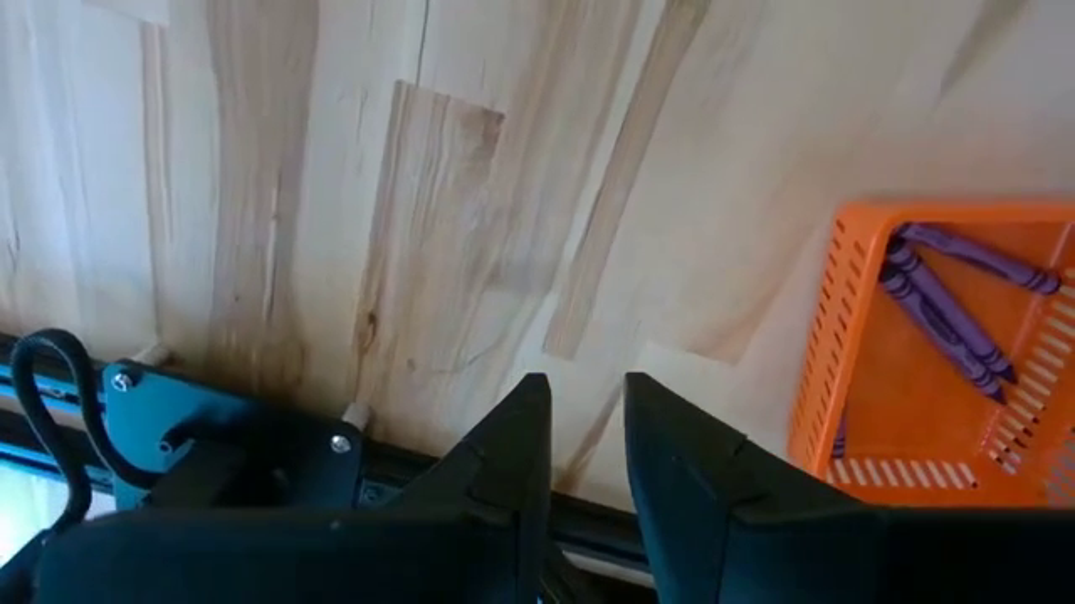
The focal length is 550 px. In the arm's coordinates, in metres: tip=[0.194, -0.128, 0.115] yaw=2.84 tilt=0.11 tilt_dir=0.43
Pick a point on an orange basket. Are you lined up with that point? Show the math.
Orange basket: at (946, 447)
Going straight down, the gripper lands at: (591, 225)
Error right in the image ≈ 0.172 m
Error up in the image ≈ -0.107 m
Image right, in the arm's axes = (cos(yaw), sin(yaw)) = (cos(2.84), sin(2.84)) = (-0.955, 0.297)
Image up, in the arm's axes = (-sin(yaw), cos(yaw)) = (-0.297, -0.955)
Move = error right × image right + error up × image up = 0.172 × (-0.955, 0.297) + (-0.107) × (-0.297, -0.955) = (-0.132, 0.153) m
Goal = tip + move = (0.194, -0.128) + (-0.132, 0.153) = (0.062, 0.025) m
Distance to move = √((-0.132)² + 0.153²) = 0.202 m
Lined up (within 0.02 m)? 0.202 ≥ 0.02, so no
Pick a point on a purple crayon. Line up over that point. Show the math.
Purple crayon: at (924, 312)
Going straight down, the gripper lands at: (591, 225)
Error right in the image ≈ 0.139 m
Error up in the image ≈ -0.033 m
Image right, in the arm's axes = (cos(yaw), sin(yaw)) = (cos(2.84), sin(2.84)) = (-0.955, 0.297)
Image up, in the arm's axes = (-sin(yaw), cos(yaw)) = (-0.297, -0.955)
Move = error right × image right + error up × image up = 0.139 × (-0.955, 0.297) + (-0.033) × (-0.297, -0.955) = (-0.123, 0.073) m
Goal = tip + move = (0.194, -0.128) + (-0.123, 0.073) = (0.071, -0.055) m
Distance to move = √((-0.123)² + 0.073²) = 0.143 m
Already lined up (within 0.02 m)? 0.143 ≥ 0.02, so no
